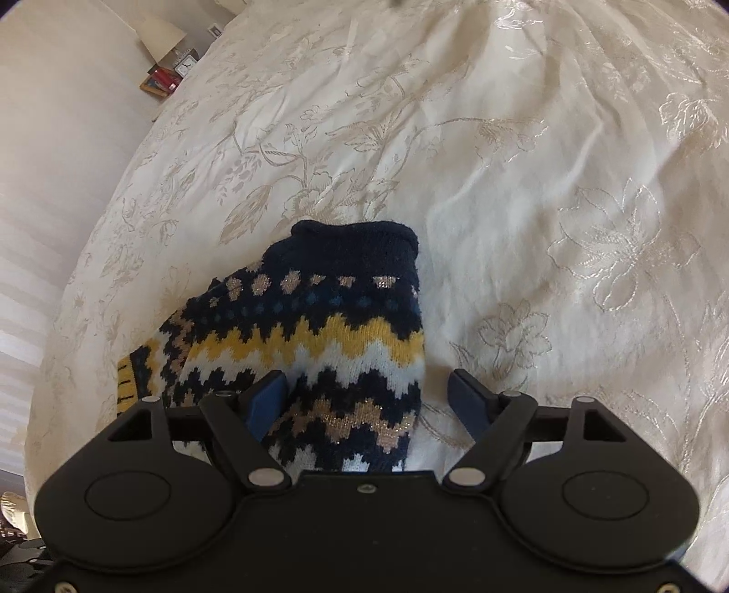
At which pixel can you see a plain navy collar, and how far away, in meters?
(360, 237), 0.139 meters

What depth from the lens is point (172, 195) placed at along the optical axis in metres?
0.356

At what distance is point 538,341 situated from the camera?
0.126 meters

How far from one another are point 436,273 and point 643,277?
9.8 centimetres

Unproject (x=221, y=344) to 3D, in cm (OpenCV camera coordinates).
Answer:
(-7.8, 2.4, 16.8)

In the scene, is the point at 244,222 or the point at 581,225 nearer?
the point at 581,225

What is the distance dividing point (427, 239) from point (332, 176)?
0.300 feet

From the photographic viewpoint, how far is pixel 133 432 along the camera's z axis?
6.9 cm

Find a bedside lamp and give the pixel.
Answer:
[160,39]

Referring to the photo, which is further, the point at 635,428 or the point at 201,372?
the point at 201,372

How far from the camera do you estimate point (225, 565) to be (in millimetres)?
34

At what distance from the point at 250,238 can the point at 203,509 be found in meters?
0.215

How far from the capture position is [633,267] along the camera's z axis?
113 millimetres

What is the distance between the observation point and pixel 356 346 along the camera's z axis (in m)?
0.133

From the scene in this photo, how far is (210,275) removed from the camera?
0.799ft

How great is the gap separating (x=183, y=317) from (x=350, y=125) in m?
0.182

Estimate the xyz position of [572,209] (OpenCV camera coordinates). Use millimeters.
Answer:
(95, -42, 134)

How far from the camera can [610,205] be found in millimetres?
125
